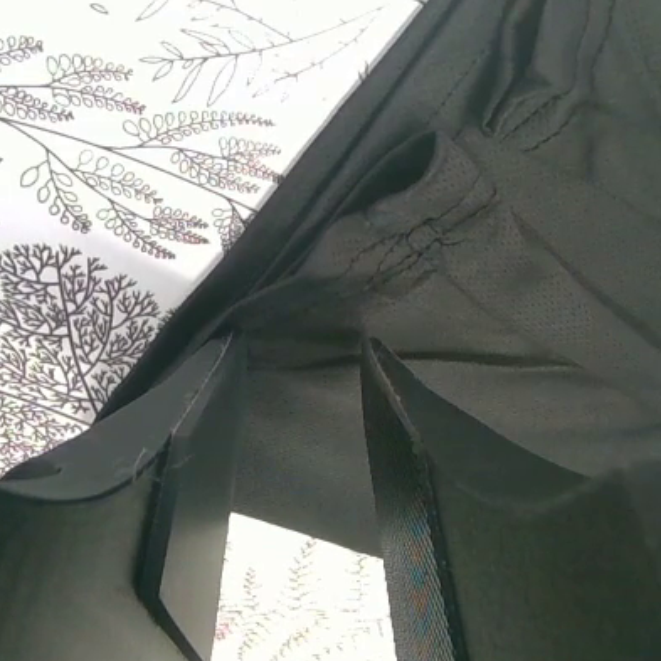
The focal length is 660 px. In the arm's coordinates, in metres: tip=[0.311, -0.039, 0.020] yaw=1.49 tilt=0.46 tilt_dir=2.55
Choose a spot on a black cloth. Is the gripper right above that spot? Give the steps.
Black cloth: at (653, 115)
Spot straight below the gripper: (293, 341)
Gap right in the image ~ 0.079 m
Gap up in the image ~ 0.050 m
Image right, in the arm's axes = (cos(yaw), sin(yaw)) = (cos(1.49), sin(1.49)) = (0.081, 0.997)
Image up, in the arm's axes = (-sin(yaw), cos(yaw)) = (-0.997, 0.081)
Move = gap right * image right + gap up * image up = 0.079 * (0.081, 0.997) + 0.050 * (-0.997, 0.081) = (-0.043, 0.083) m
New position = tip + move = (0.311, -0.039) + (-0.043, 0.083) = (0.268, 0.044) m
Length of the move = sqrt((-0.043)**2 + 0.083**2) = 0.093 m
Lined up (within 0.02 m)? 0.093 >= 0.02, so no
